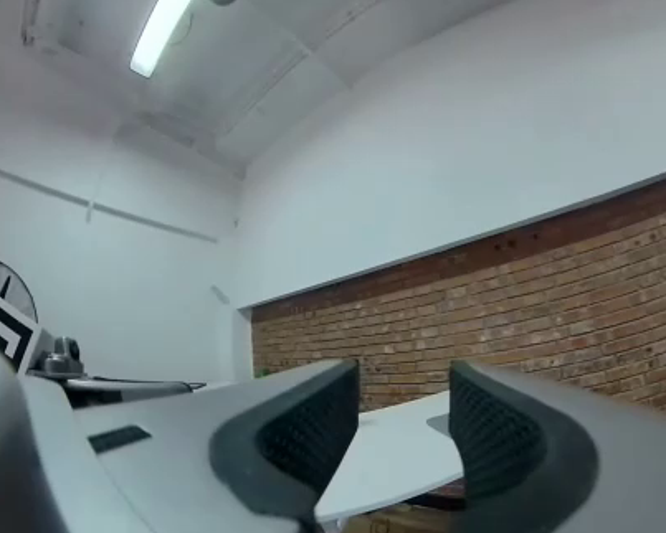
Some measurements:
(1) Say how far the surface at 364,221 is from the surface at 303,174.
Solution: roughly 3.0 feet
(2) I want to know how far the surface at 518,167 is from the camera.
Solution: Approximately 2.9 feet.
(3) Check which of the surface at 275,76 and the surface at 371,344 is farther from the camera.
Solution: The surface at 275,76.
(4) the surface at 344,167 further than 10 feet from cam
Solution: No.
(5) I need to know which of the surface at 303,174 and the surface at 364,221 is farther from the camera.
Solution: Farther: the surface at 303,174
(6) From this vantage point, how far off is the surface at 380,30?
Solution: Depth: 4.6 feet.
